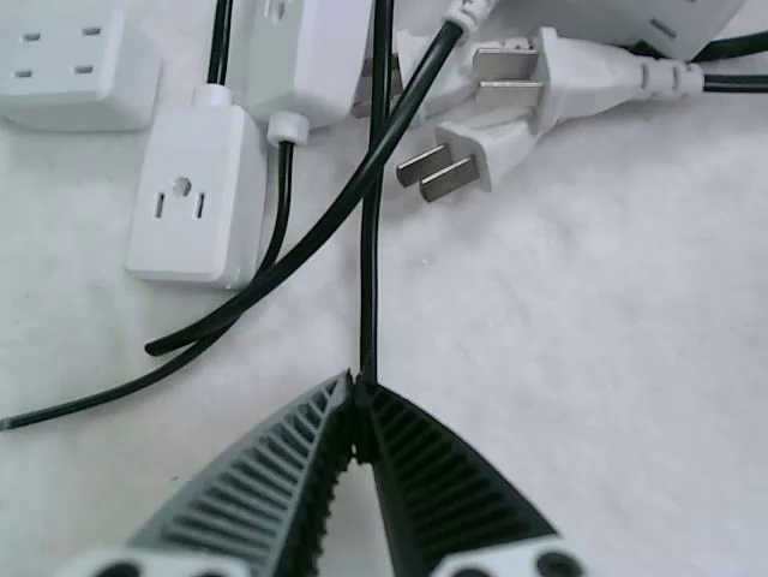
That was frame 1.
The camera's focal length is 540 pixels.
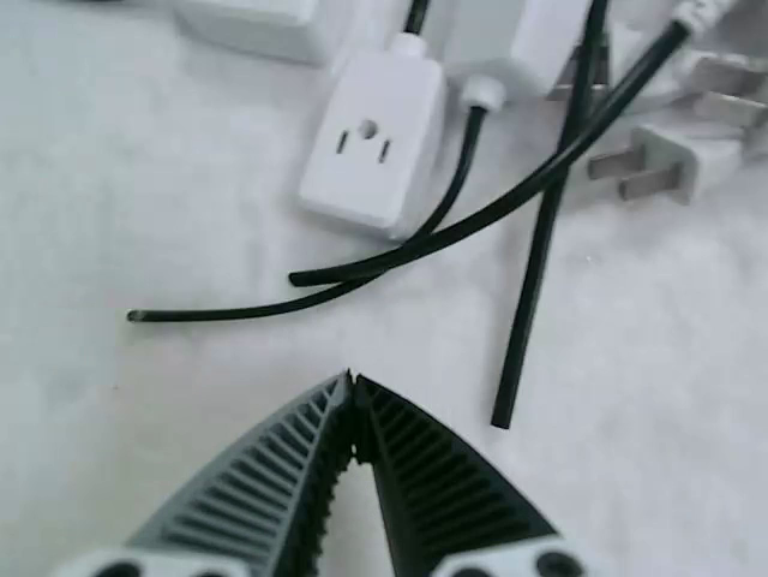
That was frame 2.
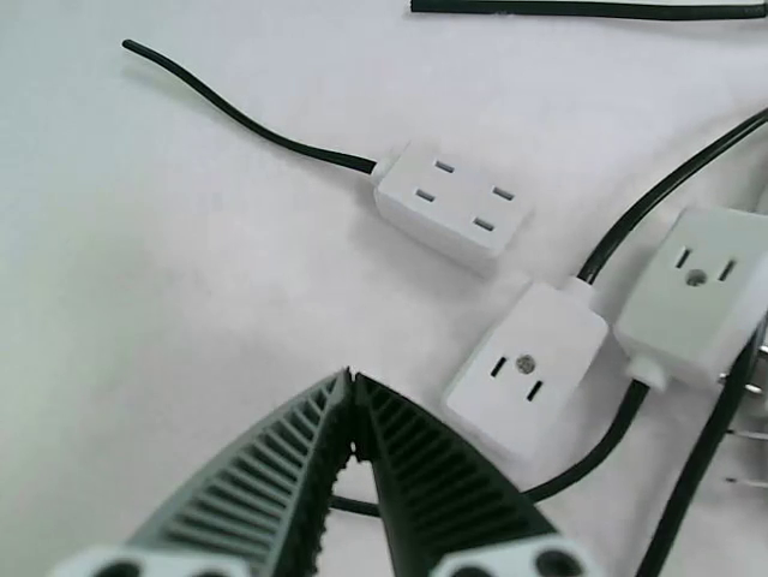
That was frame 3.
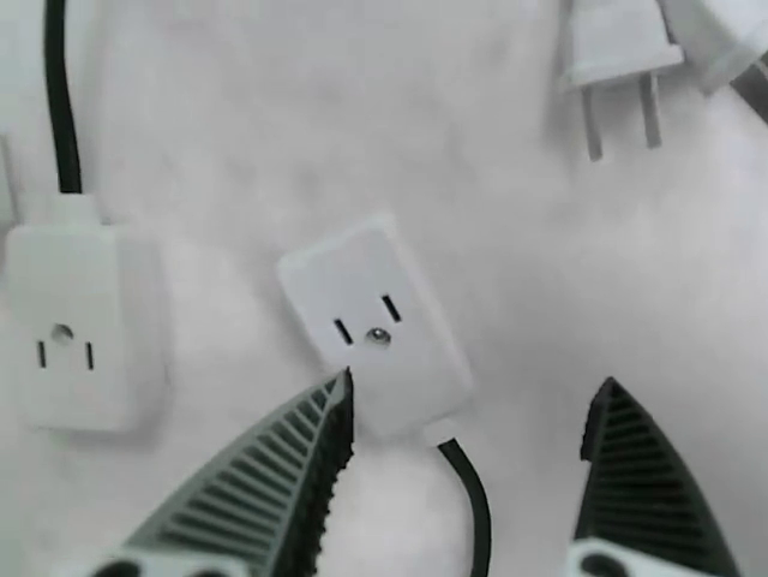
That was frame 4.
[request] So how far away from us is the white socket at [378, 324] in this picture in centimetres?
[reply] 12.6 centimetres
